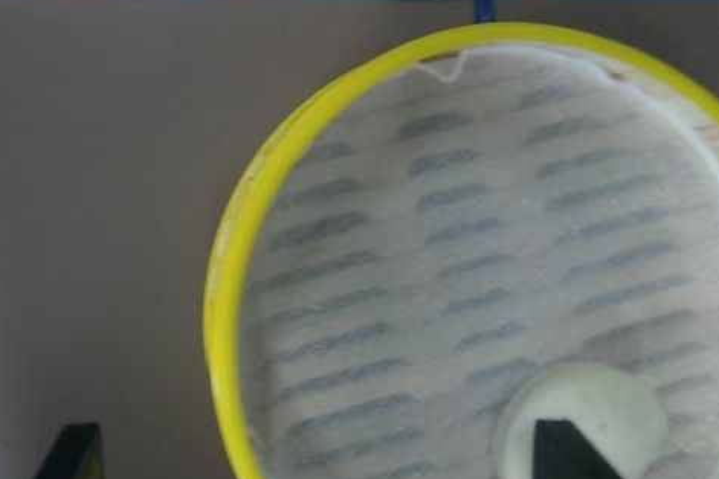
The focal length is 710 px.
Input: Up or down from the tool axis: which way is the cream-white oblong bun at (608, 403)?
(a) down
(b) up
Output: (a)
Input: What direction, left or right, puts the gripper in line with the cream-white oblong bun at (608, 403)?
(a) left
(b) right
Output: (b)
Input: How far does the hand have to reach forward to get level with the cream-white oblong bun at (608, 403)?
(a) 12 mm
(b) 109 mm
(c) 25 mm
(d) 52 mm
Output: (b)
